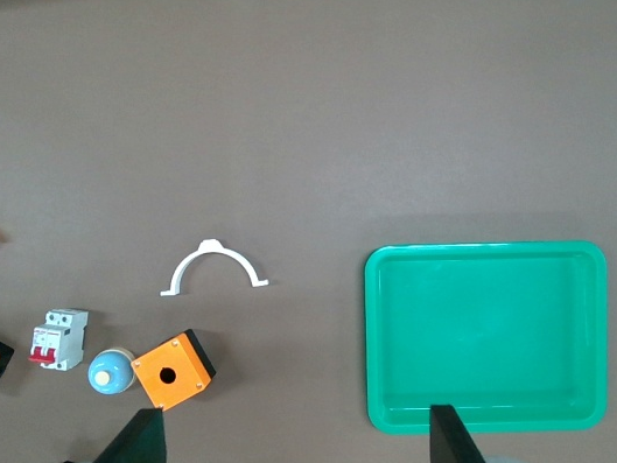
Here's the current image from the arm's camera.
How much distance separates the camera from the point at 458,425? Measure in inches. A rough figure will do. 5 inches
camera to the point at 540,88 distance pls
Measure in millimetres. 628 millimetres
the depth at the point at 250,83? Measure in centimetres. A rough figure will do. 65 centimetres
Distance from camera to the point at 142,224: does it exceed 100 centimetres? no
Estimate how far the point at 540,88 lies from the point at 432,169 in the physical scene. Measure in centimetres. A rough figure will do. 19 centimetres
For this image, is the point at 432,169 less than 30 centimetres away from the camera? no
